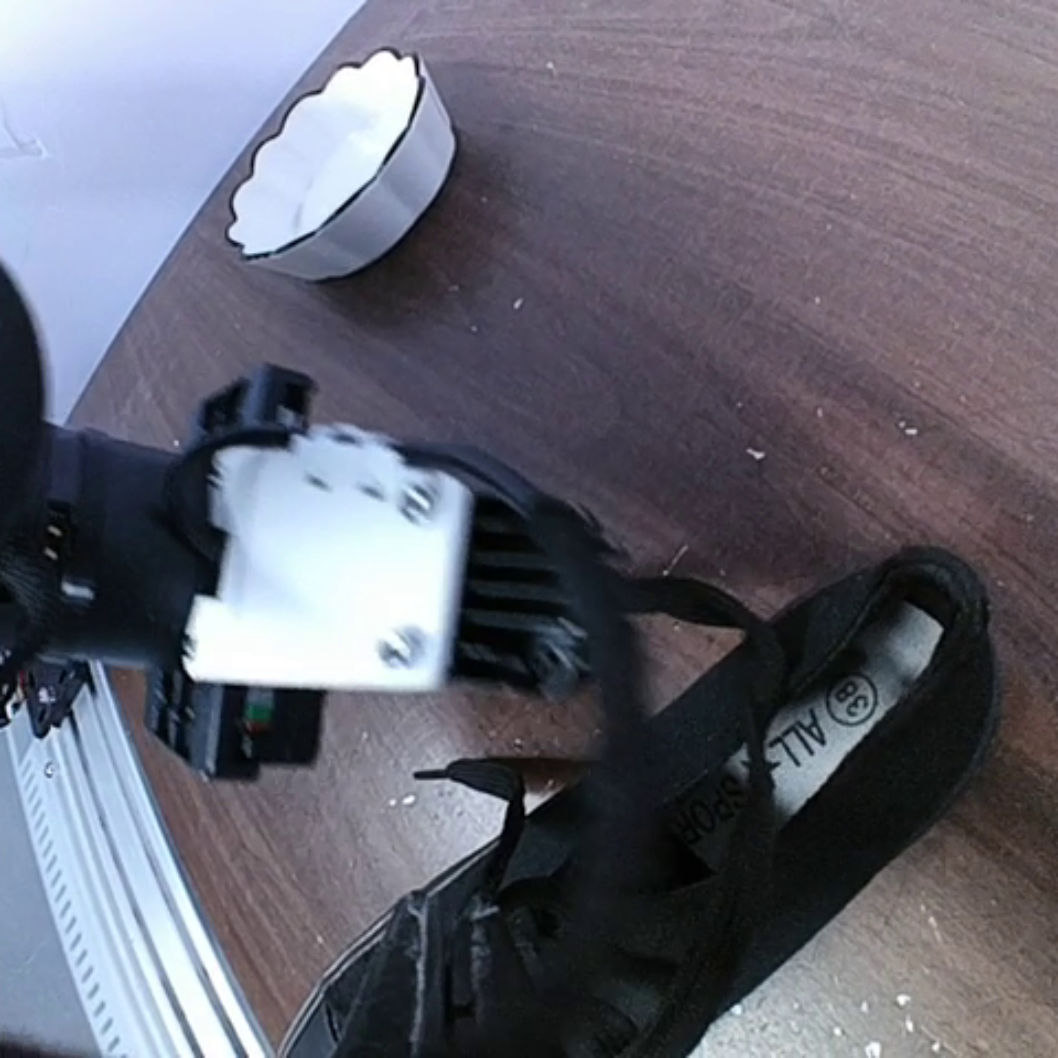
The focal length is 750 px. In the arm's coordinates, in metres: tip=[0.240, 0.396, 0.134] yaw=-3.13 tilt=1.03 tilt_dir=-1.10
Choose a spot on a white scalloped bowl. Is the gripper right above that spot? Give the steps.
White scalloped bowl: at (344, 170)
Going straight down, the gripper lands at: (648, 894)
Gap right in the picture: about -0.131 m
Gap up in the picture: about 0.361 m
Picture right, in the arm's axes = (cos(yaw), sin(yaw)) = (cos(-3.13), sin(-3.13)) = (-1.000, -0.012)
Picture up, in the arm's axes = (-sin(yaw), cos(yaw)) = (0.012, -1.000)
Move = gap right * picture right + gap up * picture up = -0.131 * (-1.000, -0.012) + 0.361 * (0.012, -1.000) = (0.135, -0.359) m
Target = tip + move = (0.240, 0.396) + (0.135, -0.359) = (0.375, 0.037) m
Length of the move = sqrt(0.135^2 + (-0.359)^2) = 0.384 m
Lined up (within 0.02 m)? 0.384 >= 0.02, so no
